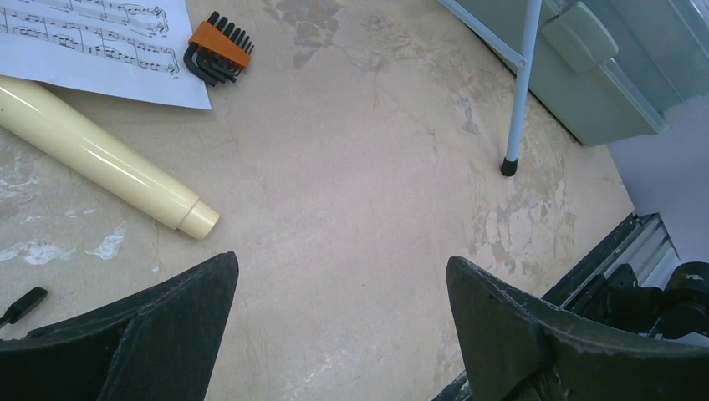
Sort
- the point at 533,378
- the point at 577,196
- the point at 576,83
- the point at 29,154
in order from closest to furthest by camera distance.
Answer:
the point at 533,378 → the point at 29,154 → the point at 576,83 → the point at 577,196

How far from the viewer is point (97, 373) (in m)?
0.068

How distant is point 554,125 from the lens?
60.3 cm

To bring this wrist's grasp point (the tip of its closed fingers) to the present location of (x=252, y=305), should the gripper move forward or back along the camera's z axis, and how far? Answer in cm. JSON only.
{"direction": "forward", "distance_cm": 14.5}

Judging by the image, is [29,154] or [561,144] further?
[561,144]

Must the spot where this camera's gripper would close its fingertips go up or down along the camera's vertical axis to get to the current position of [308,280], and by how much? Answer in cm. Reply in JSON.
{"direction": "down", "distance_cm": 4.6}

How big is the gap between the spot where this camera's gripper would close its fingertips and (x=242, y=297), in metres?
0.176

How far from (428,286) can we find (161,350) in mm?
328

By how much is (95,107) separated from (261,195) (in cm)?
14.0

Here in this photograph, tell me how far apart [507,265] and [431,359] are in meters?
0.168

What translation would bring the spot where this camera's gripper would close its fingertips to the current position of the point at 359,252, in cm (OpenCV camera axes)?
(0.8, 2.5, 20.8)

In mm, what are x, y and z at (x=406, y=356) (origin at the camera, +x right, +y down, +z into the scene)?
(47, 152, 354)

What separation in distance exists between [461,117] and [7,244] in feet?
1.532

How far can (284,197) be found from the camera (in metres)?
0.331

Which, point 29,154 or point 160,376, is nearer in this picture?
point 160,376

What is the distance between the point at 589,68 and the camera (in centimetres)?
49.4

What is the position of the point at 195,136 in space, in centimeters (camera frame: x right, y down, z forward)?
(-13.9, -5.5, 30.3)

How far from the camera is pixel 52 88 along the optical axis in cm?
25.9

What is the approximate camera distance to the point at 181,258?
0.907ft

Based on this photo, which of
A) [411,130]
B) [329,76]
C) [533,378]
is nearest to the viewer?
[533,378]

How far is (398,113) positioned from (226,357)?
0.310 m

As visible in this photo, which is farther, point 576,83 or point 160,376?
point 576,83

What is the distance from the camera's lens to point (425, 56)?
480mm

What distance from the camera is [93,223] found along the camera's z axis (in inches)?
9.98

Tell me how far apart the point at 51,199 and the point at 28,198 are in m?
0.012

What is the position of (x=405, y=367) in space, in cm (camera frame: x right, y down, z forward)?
(4.5, 16.1, 35.0)

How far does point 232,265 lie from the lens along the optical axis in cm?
14.4
